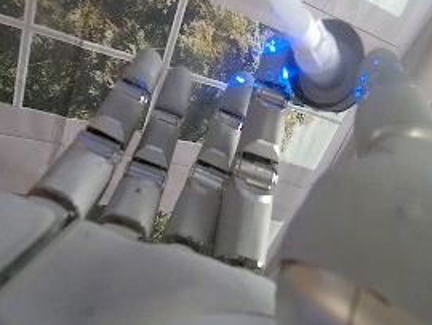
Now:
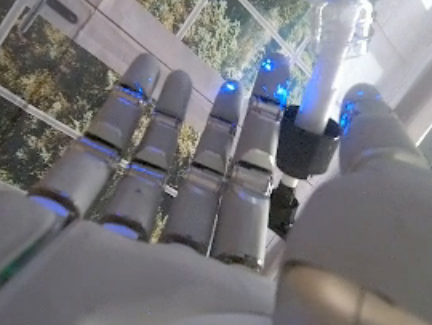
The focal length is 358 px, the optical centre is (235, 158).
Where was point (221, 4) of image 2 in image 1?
out of view
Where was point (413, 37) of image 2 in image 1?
out of view
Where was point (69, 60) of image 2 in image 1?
out of view
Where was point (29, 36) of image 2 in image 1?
out of view
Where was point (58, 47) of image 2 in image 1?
out of view
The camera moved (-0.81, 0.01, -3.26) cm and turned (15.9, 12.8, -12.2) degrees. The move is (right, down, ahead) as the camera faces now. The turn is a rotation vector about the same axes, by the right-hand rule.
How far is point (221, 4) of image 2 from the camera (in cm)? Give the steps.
Same point in image 1: out of view, so can't triangulate
Depth ~ 59.6 cm
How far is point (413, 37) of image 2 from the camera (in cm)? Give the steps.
Same point in image 1: out of view, so can't triangulate
Depth ~ 76.9 cm
